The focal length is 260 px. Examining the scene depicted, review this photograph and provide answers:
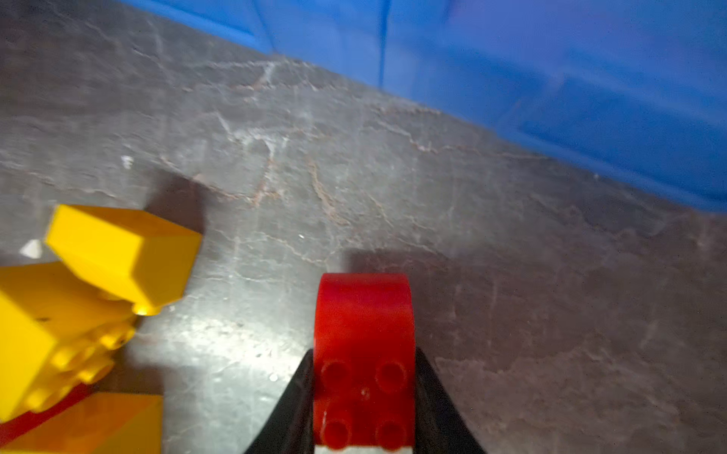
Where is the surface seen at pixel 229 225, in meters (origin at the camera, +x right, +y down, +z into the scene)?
(-0.060, -0.001, 0.113)

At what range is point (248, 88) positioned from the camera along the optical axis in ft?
0.370

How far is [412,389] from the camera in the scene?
3.08 inches

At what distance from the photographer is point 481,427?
0.357 feet

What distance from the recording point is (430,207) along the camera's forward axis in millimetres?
110

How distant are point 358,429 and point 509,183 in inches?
4.01

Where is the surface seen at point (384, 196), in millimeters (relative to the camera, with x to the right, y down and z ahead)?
(9, -13, 111)

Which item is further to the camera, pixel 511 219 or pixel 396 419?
pixel 511 219

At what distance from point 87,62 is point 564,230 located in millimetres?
226

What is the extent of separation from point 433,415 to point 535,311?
7.0cm

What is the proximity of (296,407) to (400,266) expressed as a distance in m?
0.061

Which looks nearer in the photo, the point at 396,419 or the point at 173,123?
the point at 396,419

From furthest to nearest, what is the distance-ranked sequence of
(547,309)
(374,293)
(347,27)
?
1. (547,309)
2. (374,293)
3. (347,27)

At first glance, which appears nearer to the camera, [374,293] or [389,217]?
[374,293]

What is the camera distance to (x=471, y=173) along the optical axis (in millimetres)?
109

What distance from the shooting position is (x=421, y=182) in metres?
0.110

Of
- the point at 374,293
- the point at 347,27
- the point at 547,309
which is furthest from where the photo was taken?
the point at 547,309

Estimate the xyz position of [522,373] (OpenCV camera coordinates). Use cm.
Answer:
(6.6, 5.6, 10.8)

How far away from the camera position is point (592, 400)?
0.352 ft

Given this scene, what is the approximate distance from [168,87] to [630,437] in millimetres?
242

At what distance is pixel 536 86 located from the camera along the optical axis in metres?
0.060

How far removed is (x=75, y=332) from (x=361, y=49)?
0.133 meters

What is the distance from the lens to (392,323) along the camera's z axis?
81mm
